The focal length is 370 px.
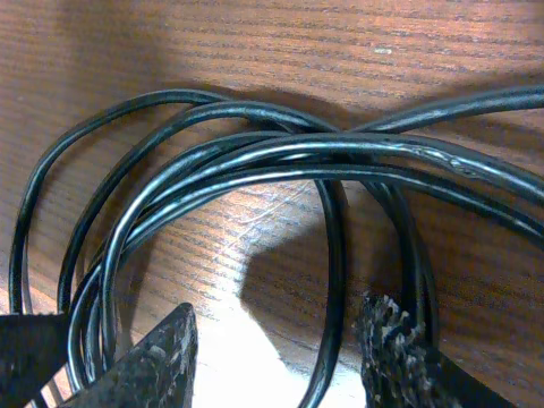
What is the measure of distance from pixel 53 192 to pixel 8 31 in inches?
2.86

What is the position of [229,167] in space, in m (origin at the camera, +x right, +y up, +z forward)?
(-0.011, 0.010, 0.098)

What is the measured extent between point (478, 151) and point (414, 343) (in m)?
0.05

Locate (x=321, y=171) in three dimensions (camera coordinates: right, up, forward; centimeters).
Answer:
(1.2, 0.8, 8.9)

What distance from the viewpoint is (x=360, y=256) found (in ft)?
0.32

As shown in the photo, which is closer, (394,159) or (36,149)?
(394,159)

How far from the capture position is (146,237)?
4.50 inches

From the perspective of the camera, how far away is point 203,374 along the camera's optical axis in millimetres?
119

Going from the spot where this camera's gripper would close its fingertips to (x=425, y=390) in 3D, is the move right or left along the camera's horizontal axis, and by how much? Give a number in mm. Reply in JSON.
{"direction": "right", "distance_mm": 25}

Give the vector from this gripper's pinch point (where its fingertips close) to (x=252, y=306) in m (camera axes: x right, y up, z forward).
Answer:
(-0.006, 0.003, 0.016)

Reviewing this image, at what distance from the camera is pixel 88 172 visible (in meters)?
0.14

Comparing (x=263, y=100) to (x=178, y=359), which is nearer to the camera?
(x=178, y=359)

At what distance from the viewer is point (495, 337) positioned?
0.281 ft

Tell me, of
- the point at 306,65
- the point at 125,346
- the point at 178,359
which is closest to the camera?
the point at 178,359

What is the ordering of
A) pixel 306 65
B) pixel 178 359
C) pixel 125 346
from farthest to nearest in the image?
pixel 125 346, pixel 306 65, pixel 178 359

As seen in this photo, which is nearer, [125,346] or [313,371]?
[313,371]

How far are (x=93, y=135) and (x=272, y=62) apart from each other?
0.07 metres

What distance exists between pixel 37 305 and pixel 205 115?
11.2 centimetres

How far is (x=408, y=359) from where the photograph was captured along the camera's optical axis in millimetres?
65

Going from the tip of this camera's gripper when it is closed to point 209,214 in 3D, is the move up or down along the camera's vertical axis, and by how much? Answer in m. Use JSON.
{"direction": "up", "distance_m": 0.031}

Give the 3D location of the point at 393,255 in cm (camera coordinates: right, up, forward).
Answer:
(3.1, -1.3, 9.4)

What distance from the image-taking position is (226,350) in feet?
0.38

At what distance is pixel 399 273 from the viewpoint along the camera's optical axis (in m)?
0.09

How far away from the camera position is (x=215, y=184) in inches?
3.93

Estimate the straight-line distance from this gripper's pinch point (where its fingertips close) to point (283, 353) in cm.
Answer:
1.6

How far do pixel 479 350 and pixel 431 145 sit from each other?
0.05 m

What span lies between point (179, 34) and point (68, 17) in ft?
0.18
